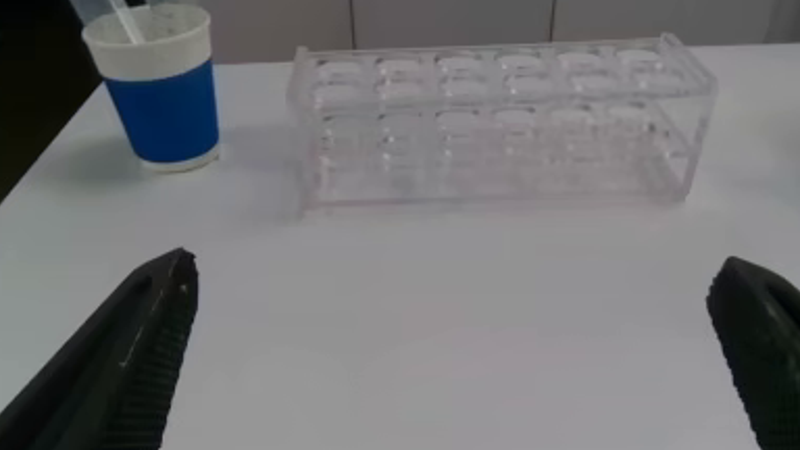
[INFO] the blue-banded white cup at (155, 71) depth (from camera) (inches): 16.0
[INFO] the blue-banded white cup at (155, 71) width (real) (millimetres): 64
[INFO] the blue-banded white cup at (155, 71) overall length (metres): 0.104
